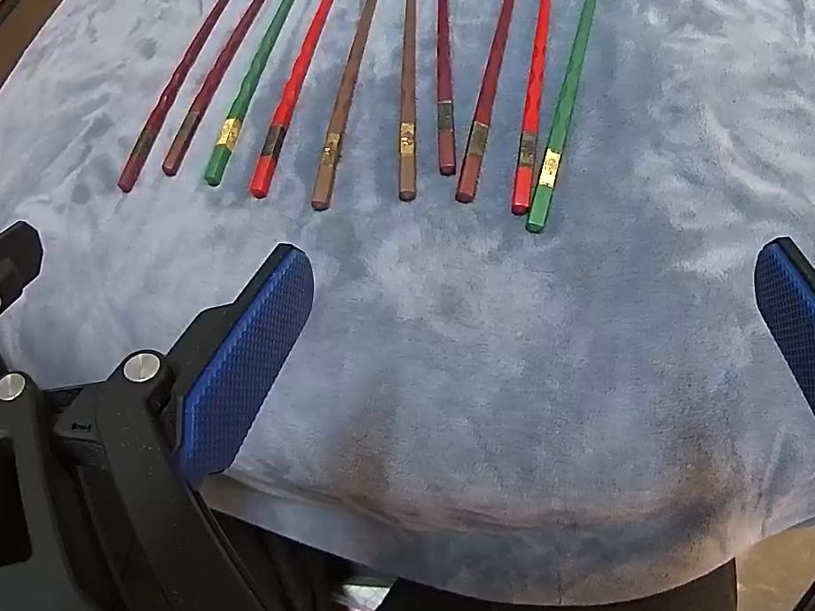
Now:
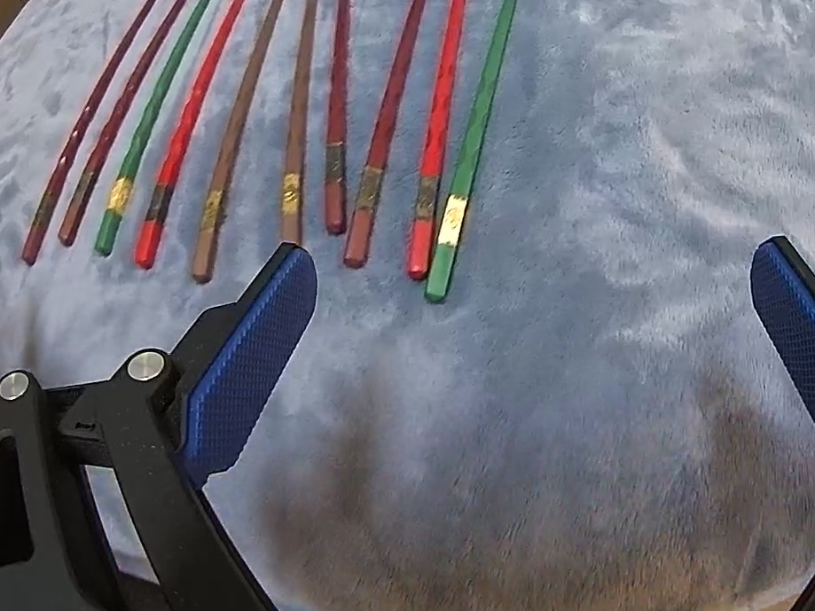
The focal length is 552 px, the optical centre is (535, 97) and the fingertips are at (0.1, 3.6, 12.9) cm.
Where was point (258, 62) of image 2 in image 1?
[365, 28]
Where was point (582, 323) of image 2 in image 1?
[650, 255]
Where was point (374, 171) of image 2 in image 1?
[482, 126]
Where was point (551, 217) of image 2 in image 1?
[627, 173]
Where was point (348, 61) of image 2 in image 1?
[450, 35]
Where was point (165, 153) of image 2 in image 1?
[277, 100]
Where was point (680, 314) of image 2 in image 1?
[726, 254]
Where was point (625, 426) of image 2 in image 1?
[683, 336]
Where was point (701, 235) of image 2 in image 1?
[744, 196]
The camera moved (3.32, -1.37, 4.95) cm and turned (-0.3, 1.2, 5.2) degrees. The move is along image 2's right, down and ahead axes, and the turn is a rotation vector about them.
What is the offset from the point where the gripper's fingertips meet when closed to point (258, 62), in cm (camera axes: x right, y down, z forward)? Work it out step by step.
Same point in image 1: (365, 28)
Lens distortion: too large to triangulate
Estimated depth ≈ 25.4 cm
Right of the camera ≈ -14.0 cm
Down from the camera ≈ -1.8 cm
Offset = (right, down, depth) - fingertips = (-14.0, -1.8, 25.4) - (0.1, 3.6, 12.9) = (-14.1, -5.4, 12.5) cm
Would the fingertips close on that exact spot? no
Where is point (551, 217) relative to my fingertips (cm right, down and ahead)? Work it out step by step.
Same point in image 1: (627, 173)
Lens distortion: small
Corrected for the turn = (627, 173) rotated by (0.3, -1.2, -5.2) degrees = (621, 162)
Disparity in x = 621 - 551 = 70 px
Pixels from centre = 621 - 535 = 86 px
Depth = (focal length · move right - pixels from centre · move ahead) / disparity = (552 · 3.32 - 86 · 4.95) / 70 = (1832.64 - 425.7) / 70 = 1406.94 / 70 = 20.1 cm
Right of the camera = (x - centre x) · depth / focal length = (551 - 535) · 20.1 / 552 = 0.6 cm
Down from the camera = (y - centre y) · depth / focal length = (217 - 97) · 20.1 / 552 = 4.4 cm
Offset = (right, down, depth) - fingertips = (0.6, 4.4, 20.1) - (0.1, 3.6, 12.9) = (0.5, 0.8, 7.2) cm
Would the fingertips close on that exact spot? no
